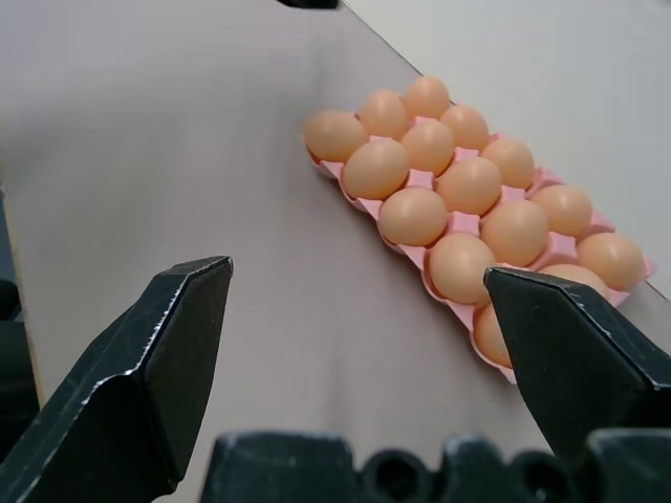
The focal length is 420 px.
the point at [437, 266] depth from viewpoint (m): 0.247
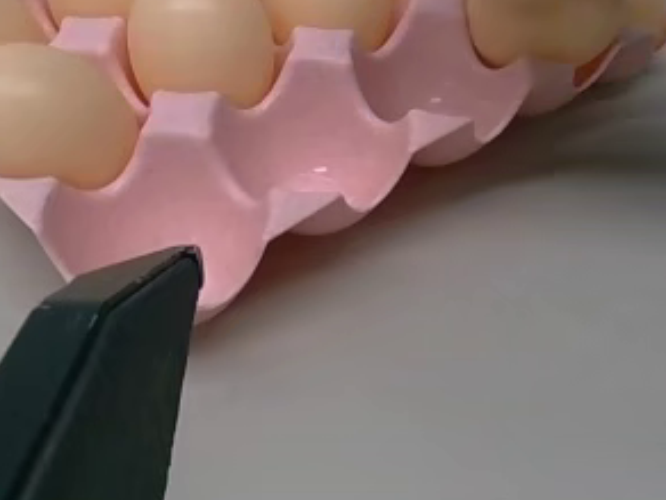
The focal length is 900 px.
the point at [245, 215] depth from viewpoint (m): 0.219
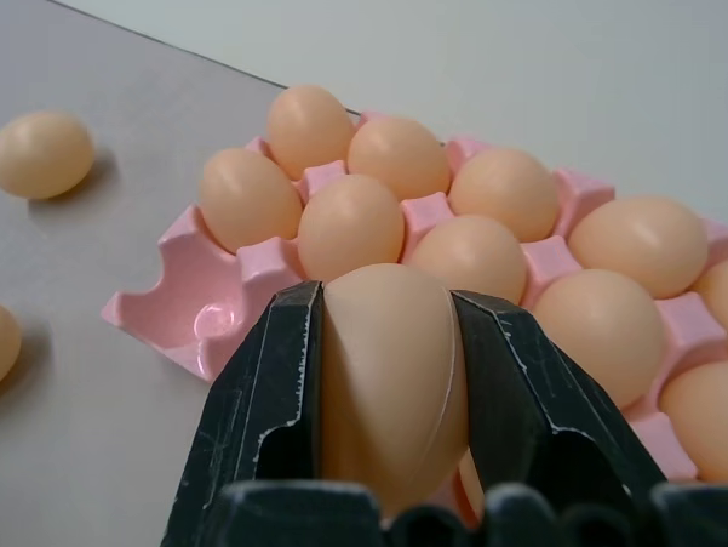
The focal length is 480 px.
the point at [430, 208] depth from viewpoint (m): 0.174
